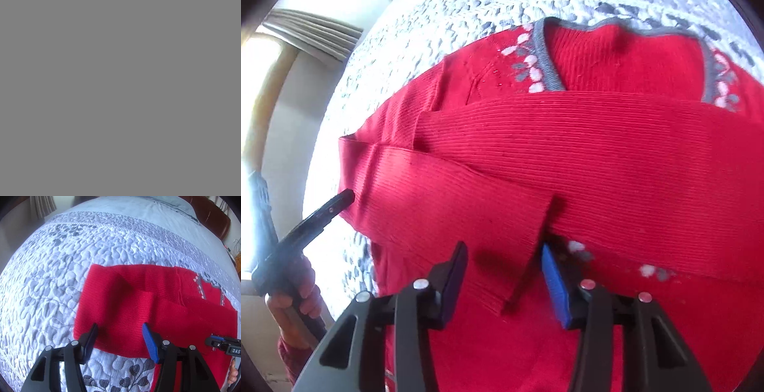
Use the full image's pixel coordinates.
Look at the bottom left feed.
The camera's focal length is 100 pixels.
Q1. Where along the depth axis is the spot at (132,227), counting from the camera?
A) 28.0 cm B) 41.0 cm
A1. A) 28.0 cm

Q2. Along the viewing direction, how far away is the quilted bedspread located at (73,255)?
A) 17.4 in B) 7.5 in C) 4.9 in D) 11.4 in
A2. B) 7.5 in

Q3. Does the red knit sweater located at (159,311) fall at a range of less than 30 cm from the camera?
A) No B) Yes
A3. B) Yes

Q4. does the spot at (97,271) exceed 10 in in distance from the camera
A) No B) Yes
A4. A) No

